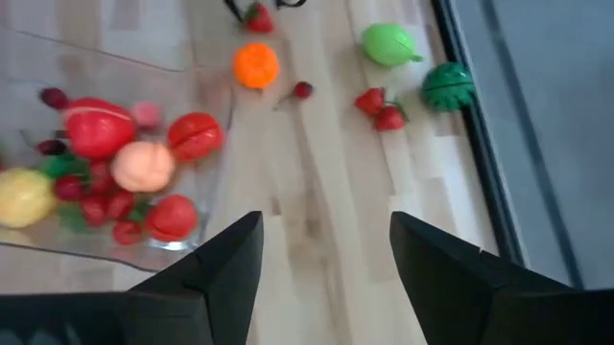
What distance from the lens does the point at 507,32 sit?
1.767m

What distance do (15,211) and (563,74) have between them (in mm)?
2383

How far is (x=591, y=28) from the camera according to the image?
191.0 centimetres

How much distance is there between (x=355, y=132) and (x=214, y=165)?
0.176 m

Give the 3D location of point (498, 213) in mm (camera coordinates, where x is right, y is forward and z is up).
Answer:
(250, 402, -54)

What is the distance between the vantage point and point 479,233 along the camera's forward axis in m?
0.405

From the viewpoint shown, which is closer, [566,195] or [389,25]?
[389,25]

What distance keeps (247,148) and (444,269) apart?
310 mm

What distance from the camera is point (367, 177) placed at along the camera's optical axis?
15.25 inches

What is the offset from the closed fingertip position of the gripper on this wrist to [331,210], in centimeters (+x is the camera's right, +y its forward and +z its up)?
(2.0, 26.0, -2.7)

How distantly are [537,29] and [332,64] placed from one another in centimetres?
206.1

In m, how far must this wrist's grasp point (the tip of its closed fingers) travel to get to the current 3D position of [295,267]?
0.253

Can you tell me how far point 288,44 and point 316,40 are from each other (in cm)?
3.9

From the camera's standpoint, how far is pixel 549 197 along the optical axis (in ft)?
5.156

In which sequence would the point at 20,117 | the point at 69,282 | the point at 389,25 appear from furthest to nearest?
the point at 389,25 → the point at 20,117 → the point at 69,282

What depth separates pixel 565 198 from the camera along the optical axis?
1593 mm

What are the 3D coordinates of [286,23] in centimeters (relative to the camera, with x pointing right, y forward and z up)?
(-2.5, 41.0, 19.5)

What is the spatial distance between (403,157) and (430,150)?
0.042 m

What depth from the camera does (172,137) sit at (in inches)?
11.91

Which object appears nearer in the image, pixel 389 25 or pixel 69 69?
pixel 69 69

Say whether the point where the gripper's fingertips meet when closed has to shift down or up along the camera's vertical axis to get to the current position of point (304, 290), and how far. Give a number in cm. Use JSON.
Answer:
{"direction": "down", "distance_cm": 11.2}

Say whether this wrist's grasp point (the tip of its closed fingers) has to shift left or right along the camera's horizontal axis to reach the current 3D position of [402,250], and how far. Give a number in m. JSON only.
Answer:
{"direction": "right", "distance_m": 0.020}

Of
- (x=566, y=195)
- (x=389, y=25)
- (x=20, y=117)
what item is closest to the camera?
(x=20, y=117)

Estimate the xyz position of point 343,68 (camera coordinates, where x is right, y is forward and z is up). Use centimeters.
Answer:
(5.1, 41.4, 13.7)

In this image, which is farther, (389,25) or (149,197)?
(389,25)

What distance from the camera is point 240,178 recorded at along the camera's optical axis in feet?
1.162

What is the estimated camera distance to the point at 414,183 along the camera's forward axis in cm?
40.0
